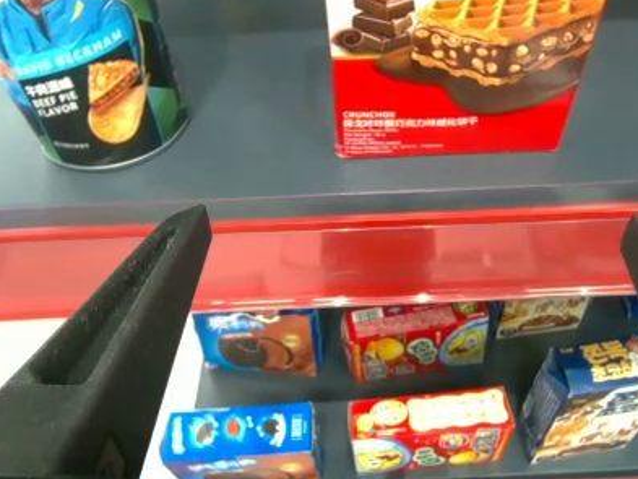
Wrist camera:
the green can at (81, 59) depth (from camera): 20.5 centimetres
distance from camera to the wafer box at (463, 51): 18.5 centimetres
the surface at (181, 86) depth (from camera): 27.7 centimetres
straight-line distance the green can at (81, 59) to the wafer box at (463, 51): 13.8 centimetres
